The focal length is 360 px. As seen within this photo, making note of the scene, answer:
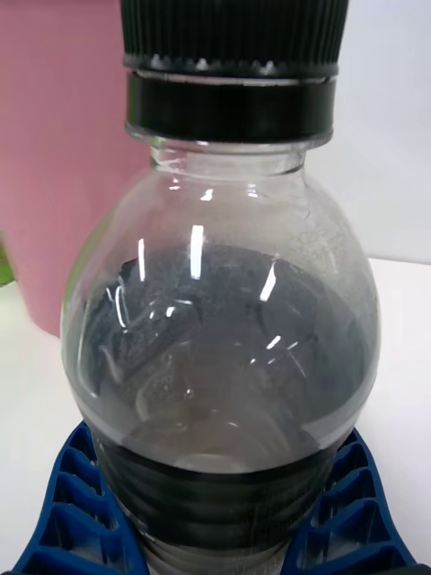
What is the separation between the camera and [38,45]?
0.17 metres

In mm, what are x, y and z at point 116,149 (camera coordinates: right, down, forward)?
(-58, -86, 214)

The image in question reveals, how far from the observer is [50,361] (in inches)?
10.71

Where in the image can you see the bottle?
(220, 360)

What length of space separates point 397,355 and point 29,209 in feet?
0.95

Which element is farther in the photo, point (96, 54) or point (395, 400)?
point (395, 400)

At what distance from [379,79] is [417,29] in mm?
41

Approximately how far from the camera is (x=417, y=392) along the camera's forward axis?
24.9 centimetres

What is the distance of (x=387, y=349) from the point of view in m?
0.28

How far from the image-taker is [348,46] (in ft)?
1.02

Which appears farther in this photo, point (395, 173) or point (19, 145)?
point (395, 173)

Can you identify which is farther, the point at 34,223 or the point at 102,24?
the point at 34,223

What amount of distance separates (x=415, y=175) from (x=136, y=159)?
0.29 metres

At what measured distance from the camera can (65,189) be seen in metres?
0.22

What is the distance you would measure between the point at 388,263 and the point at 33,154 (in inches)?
14.55

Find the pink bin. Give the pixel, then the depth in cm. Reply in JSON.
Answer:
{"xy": [62, 162], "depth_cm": 20.7}

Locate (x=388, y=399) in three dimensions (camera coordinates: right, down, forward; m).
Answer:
(0.123, 0.076, 0.244)

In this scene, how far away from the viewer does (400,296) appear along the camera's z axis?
13.67 inches

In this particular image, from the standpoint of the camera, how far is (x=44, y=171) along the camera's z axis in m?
0.21
